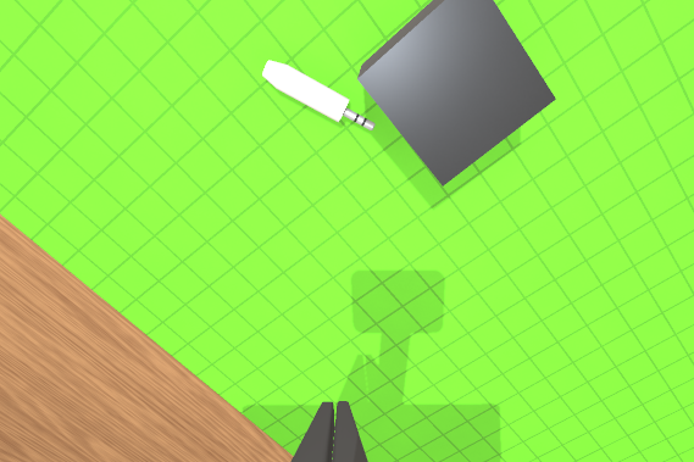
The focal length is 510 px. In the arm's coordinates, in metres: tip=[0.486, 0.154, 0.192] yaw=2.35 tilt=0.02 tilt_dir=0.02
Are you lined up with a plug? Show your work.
Plug: at (311, 93)
Spot straight below the gripper: (354, 242)
Gap right in the picture ≈ -0.016 m
Gap up in the picture ≈ 0.069 m
Picture right, in the arm's axes = (cos(yaw), sin(yaw)) = (cos(2.35), sin(2.35)) = (-0.703, 0.711)
Picture up, in the arm's axes = (-sin(yaw), cos(yaw)) = (-0.711, -0.703)
Move = gap right * picture right + gap up * picture up = -0.016 * (-0.703, 0.711) + 0.069 * (-0.711, -0.703) = (-0.038, -0.060) m
Goal = tip + move = (0.486, 0.154) + (-0.038, -0.060) = (0.448, 0.094) m
Distance to move = sqrt((-0.038)^2 + (-0.060)^2) = 0.071 m
Lined up (within 0.02 m)? 0.071 >= 0.02, so no
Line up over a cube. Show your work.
Cube: at (455, 81)
Spot straight below the gripper: (354, 242)
Gap right in the picture ≈ 0.037 m
Gap up in the picture ≈ 0.079 m
Picture right, in the arm's axes = (cos(yaw), sin(yaw)) = (cos(2.35), sin(2.35)) = (-0.703, 0.711)
Picture up, in the arm's axes = (-sin(yaw), cos(yaw)) = (-0.711, -0.703)
Move = gap right * picture right + gap up * picture up = 0.037 * (-0.703, 0.711) + 0.079 * (-0.711, -0.703) = (-0.082, -0.029) m
Goal = tip + move = (0.486, 0.154) + (-0.082, -0.029) = (0.404, 0.125) m
Distance to move = sqrt((-0.082)^2 + (-0.029)^2) = 0.087 m
Lined up before moving (within 0.02 m)? 0.087 >= 0.02, so no
